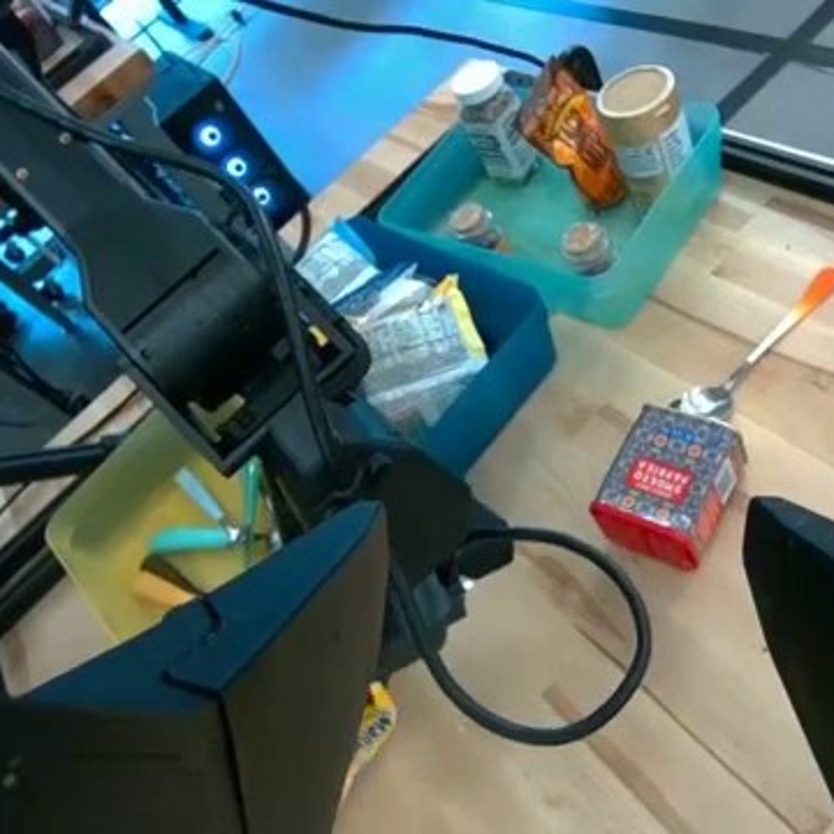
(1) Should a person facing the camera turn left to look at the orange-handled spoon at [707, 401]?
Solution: Yes
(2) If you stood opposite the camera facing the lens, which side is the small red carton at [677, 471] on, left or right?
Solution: Left
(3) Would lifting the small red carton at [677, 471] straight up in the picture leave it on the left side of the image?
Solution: No
